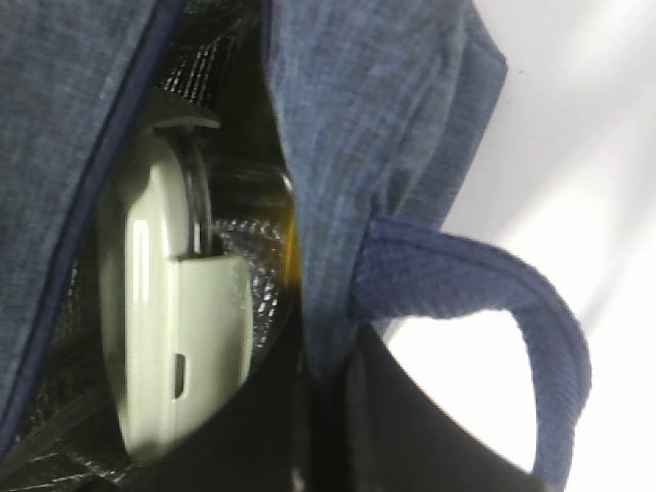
* **the spot at pixel 601,38 camera distance:** 22.0 centimetres.
* **the spot at pixel 412,387 camera distance:** 8.1 centimetres.
* **the spot at pixel 585,416 camera distance:** 23.7 centimetres.
